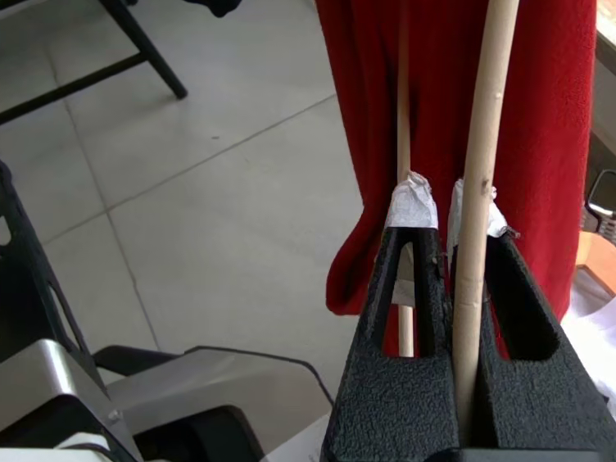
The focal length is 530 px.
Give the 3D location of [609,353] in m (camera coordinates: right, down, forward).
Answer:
(0.290, 0.119, 0.477)

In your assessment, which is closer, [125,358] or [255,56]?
[125,358]

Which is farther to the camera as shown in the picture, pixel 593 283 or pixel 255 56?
pixel 255 56

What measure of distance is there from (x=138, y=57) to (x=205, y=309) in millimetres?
535

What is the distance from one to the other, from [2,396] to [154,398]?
23.7 centimetres

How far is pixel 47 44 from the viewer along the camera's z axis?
1407 millimetres

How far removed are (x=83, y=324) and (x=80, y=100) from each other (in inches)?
21.66

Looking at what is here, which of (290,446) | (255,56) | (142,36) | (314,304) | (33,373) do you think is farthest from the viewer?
(255,56)

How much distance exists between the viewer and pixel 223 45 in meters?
1.283

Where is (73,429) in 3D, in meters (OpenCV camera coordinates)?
(-0.171, 0.147, 0.432)

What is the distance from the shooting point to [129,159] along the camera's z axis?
118.4cm

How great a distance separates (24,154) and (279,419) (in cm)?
93.5

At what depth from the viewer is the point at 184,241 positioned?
1.060 meters

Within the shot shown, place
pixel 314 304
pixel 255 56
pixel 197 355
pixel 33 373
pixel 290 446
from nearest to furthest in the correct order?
pixel 33 373 → pixel 290 446 → pixel 197 355 → pixel 314 304 → pixel 255 56

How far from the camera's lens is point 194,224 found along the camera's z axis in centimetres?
107.2

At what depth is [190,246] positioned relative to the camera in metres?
1.051

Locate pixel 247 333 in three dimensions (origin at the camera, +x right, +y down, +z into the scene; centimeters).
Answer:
(-9.8, 17.4, 94.5)

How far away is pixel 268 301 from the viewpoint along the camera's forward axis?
0.963 meters

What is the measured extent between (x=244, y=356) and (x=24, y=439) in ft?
0.881

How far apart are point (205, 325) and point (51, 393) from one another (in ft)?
1.750

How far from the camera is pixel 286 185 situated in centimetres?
106.5

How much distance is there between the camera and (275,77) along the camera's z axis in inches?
47.30

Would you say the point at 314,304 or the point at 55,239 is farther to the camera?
the point at 55,239
